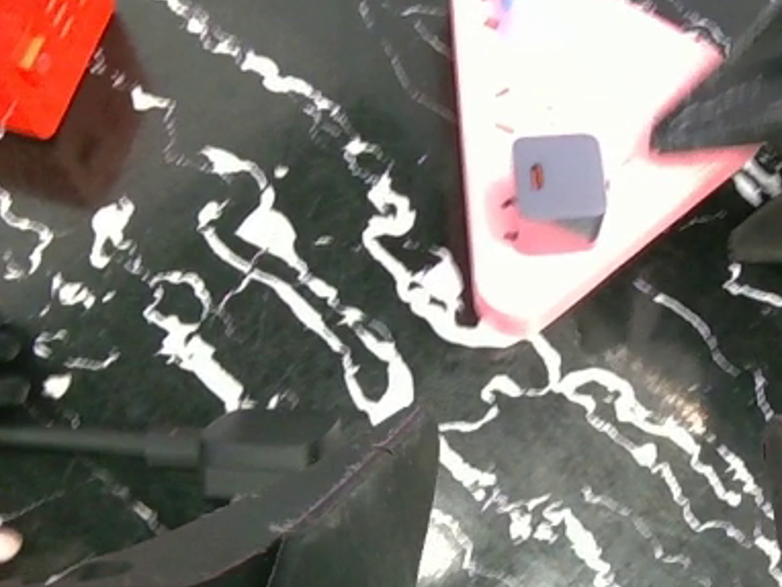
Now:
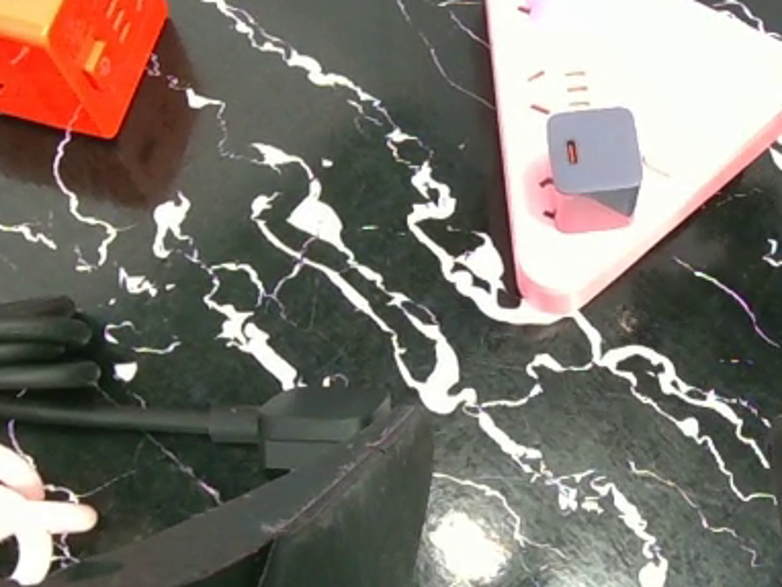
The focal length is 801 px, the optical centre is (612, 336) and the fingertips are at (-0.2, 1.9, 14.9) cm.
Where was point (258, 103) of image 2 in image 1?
[209, 107]
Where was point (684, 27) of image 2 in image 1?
[651, 48]
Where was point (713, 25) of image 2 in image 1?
[681, 50]
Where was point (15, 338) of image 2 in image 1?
out of view
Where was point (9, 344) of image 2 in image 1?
out of view
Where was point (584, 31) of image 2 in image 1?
[553, 50]
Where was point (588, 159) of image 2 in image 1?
[553, 184]
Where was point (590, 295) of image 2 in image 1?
[549, 318]
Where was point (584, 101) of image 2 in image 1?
[549, 121]
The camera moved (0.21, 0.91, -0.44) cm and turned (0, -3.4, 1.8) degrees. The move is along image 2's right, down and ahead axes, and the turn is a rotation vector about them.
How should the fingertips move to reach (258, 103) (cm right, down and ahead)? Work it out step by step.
Same point in image 1: (209, 107)
Lens distortion: small
Without the rotation = (209, 107) rotated by (0, 3.4, -1.8) degrees = (260, 125)
Disparity in y = 125 - 103 = 22 px
Pixels from centre = 125 - 336 = -211 px
Depth = (focal length * move down - pixels from centre * move ahead) / disparity = (801 * 0.91 - (-211) * (-0.44)) / 22 = (728.91 - 92.84) / 22 = 636.07 / 22 = 28.9 cm
Right of the camera: about -12.9 cm
Down from the camera: about -8.5 cm
From the fingertips = (right, down, depth) - fingertips = (-12.9, -8.5, 28.9) - (-0.2, 1.9, 14.9) = (-12.7, -10.4, 14.0) cm
Between the fingers? no
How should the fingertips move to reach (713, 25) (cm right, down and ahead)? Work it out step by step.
Same point in image 1: (681, 50)
Lens distortion: small
Without the rotation = (681, 50) rotated by (0, 3.4, -1.8) degrees = (720, 45)
Disparity in y = 45 - 25 = 20 px
Pixels from centre = 45 - 336 = -291 px
Depth = (focal length * move down - pixels from centre * move ahead) / disparity = (801 * 0.91 - (-291) * (-0.44)) / 20 = (728.91 - 128.04) / 20 = 600.87 / 20 = 30.0 cm
Right of the camera = (x - centre x) * depth / focal length = (713 - 612) * 30.0 / 801 = 3.8 cm
Down from the camera = (y - centre y) * depth / focal length = (25 - 336) * 30.0 / 801 = -11.6 cm
From the fingertips = (right, down, depth) - fingertips = (3.8, -11.6, 30.0) - (-0.2, 1.9, 14.9) = (4.0, -13.5, 15.1) cm
Between the fingers? no
